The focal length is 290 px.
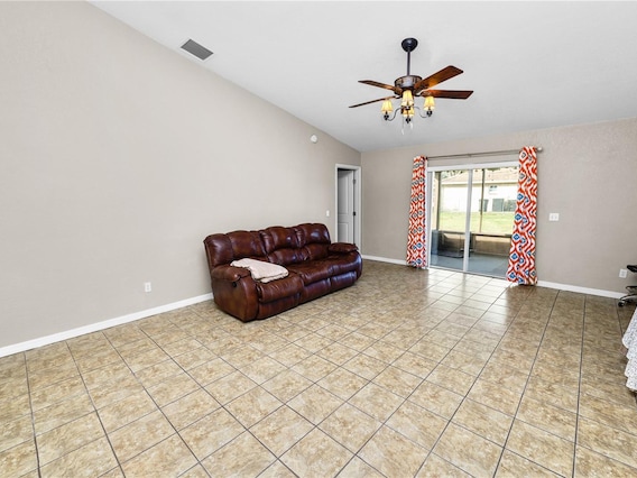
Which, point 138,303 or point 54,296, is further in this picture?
point 138,303

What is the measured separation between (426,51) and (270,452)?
3.59m

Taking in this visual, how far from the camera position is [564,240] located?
14.2ft

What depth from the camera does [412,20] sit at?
256 cm

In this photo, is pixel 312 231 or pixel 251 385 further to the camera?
pixel 312 231

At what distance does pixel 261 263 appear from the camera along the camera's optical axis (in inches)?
144

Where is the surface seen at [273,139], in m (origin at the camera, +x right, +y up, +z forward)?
(-0.73, 1.60, 4.73)

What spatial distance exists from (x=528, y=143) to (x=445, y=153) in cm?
125

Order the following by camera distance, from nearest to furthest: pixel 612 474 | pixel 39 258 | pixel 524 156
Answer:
pixel 612 474, pixel 39 258, pixel 524 156

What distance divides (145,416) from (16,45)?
333 centimetres

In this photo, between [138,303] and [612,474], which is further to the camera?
[138,303]

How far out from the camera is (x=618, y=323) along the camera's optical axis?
3.19m

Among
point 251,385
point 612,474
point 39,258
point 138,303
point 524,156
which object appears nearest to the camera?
point 612,474

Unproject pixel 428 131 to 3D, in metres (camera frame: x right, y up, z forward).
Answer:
(1.89, 1.83, 4.98)

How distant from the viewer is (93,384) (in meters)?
2.27

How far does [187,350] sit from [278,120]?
3642mm

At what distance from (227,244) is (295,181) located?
6.30ft

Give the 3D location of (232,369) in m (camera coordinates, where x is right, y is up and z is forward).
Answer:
(-0.71, -1.08, 2.42)

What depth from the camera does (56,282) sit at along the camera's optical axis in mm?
2922

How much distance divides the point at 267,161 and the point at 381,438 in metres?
4.02

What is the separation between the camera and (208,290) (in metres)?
4.11

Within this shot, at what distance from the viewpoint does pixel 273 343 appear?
285 cm

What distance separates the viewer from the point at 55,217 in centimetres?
288
